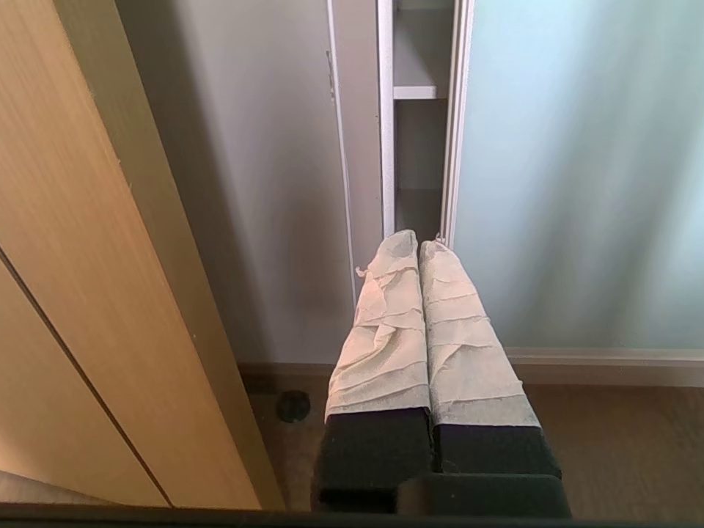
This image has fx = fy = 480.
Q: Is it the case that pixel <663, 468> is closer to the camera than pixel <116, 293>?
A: no
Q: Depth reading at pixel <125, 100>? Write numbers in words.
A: two hundred eighty-eight millimetres
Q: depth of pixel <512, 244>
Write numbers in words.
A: seven hundred ten millimetres
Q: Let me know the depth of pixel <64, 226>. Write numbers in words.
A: three hundred forty-eight millimetres
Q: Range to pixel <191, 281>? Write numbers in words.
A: three hundred eighty-one millimetres
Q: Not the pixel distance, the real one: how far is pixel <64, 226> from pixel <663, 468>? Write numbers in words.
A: nine hundred seven millimetres
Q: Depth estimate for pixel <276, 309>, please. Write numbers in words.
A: eight hundred seven millimetres
